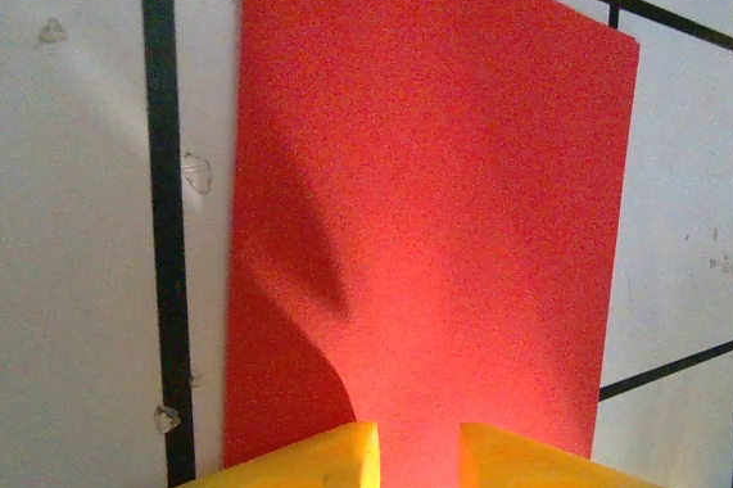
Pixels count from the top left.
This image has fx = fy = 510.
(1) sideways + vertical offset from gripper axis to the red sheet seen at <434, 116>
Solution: 0.3 cm to the right, then 5.5 cm up
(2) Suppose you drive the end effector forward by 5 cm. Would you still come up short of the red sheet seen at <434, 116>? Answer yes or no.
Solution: no
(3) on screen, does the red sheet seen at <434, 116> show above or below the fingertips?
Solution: above
